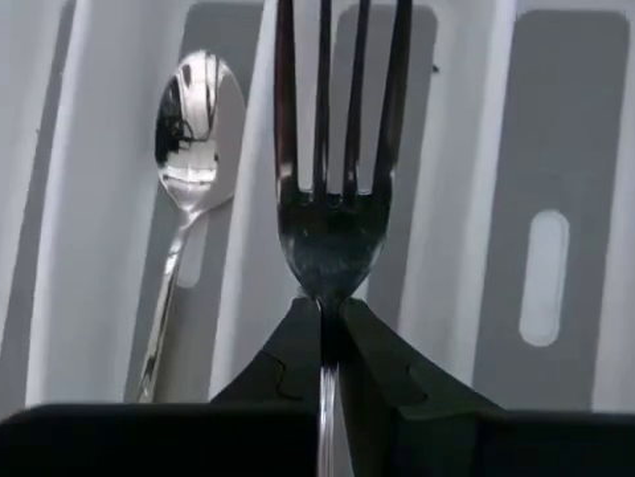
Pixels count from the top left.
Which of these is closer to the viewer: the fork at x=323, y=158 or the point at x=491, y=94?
fork at x=323, y=158
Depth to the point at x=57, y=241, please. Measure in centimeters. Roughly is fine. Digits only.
13
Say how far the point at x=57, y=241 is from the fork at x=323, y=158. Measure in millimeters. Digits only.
86
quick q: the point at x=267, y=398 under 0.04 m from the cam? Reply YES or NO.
NO.
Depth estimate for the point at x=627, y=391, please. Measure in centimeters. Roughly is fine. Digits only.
12
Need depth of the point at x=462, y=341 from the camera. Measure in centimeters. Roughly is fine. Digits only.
13
